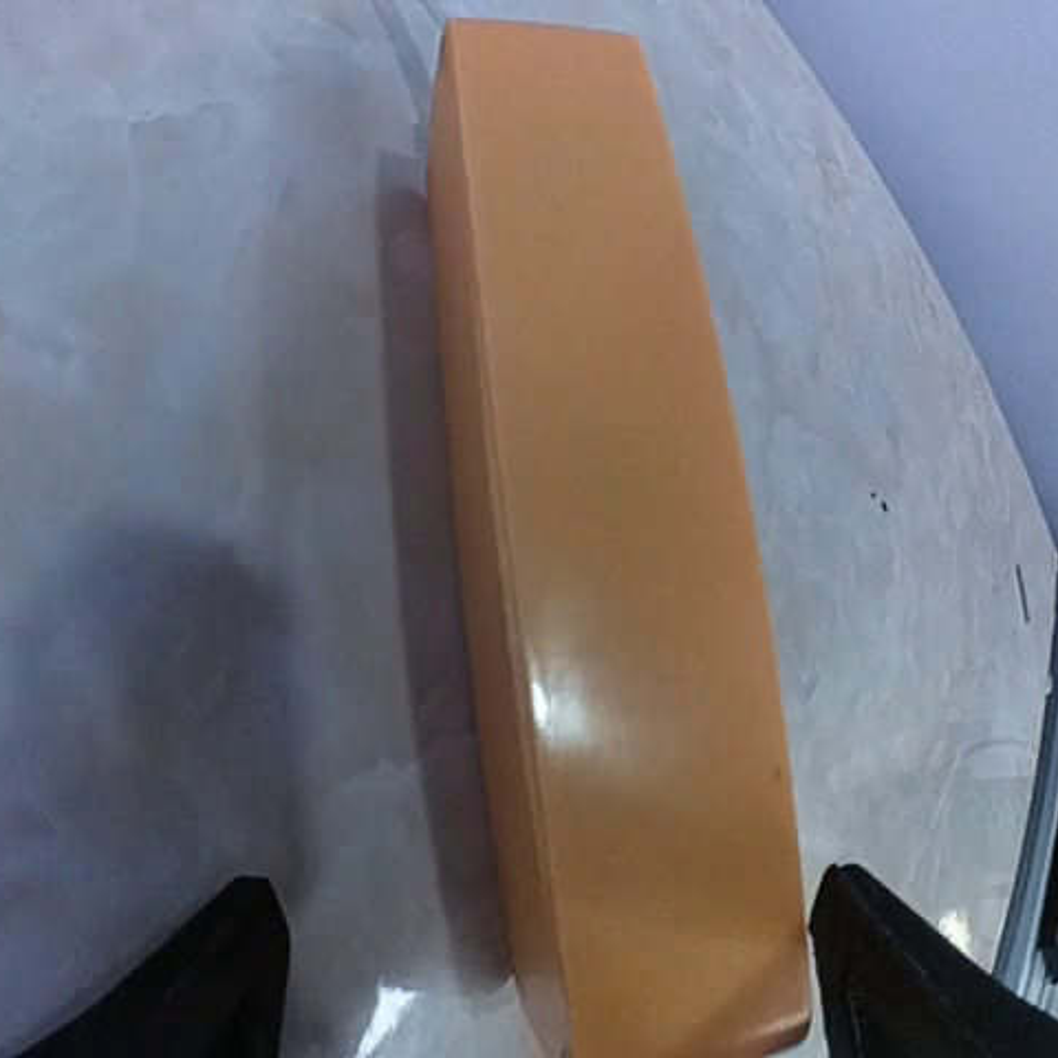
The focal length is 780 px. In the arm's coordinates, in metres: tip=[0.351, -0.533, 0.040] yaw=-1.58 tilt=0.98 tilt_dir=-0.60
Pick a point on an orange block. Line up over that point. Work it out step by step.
Orange block: at (633, 739)
Going straight down, the gripper lands at: (545, 915)
Error right in the picture ~ -0.007 m (measured parallel to the ground, though from here the point appears right of the landing spot)
Error up in the picture ~ 0.023 m
Picture right, in the arm's axes = (cos(yaw), sin(yaw)) = (cos(-1.58), sin(-1.58)) = (-0.009, -1.000)
Picture up, in the arm's axes = (-sin(yaw), cos(yaw)) = (1.000, -0.009)
Move = error right * picture right + error up * picture up = -0.007 * (-0.009, -1.000) + 0.023 * (1.000, -0.009) = (0.023, 0.007) m
Goal = tip + move = (0.351, -0.533) + (0.023, 0.007) = (0.374, -0.526) m
Distance to move = sqrt(0.023**2 + 0.007**2) = 0.024 m
Lined up before the move (within 0.02 m)? 0.024 >= 0.02, so no
